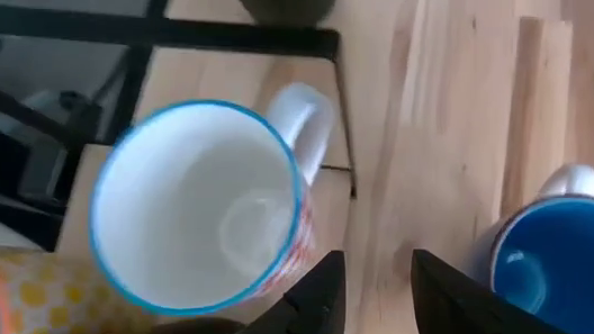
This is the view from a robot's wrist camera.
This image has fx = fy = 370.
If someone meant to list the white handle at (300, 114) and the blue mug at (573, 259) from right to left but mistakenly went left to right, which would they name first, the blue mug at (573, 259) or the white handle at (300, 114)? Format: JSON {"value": "the white handle"}
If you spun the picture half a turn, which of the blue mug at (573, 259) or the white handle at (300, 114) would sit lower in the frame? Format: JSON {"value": "the white handle"}
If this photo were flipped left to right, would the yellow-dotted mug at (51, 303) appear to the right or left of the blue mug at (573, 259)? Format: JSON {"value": "right"}
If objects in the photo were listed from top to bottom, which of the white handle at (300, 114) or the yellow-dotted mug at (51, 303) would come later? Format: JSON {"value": "the yellow-dotted mug"}
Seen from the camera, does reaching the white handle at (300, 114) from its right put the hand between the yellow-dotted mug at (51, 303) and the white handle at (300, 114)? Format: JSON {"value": "no"}
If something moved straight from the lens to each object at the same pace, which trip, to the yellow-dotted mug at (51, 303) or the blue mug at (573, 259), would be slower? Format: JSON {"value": "the blue mug"}
